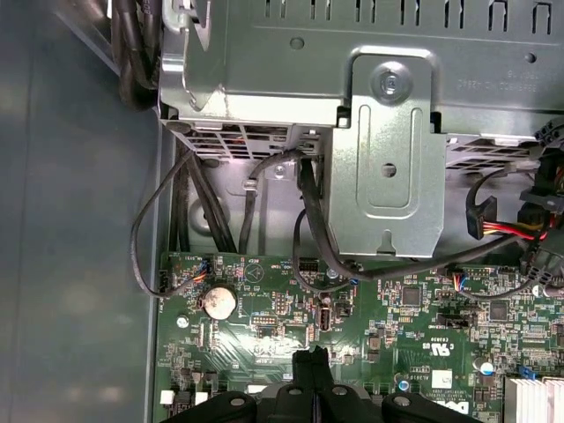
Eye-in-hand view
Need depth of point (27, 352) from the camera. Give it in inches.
The camera sees point (27, 352) at a depth of 4.3 inches.
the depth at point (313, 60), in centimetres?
Point (313, 60) sits 14.5 centimetres from the camera.
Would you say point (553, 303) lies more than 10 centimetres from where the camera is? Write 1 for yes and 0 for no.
1
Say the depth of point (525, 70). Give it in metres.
The distance from the camera to point (525, 70) is 0.148 metres.
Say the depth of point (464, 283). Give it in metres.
Measured from the camera, point (464, 283) is 0.227 metres away.
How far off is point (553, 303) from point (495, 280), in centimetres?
The actual distance between point (495, 280) and point (553, 303) is close to 4.2 centimetres.
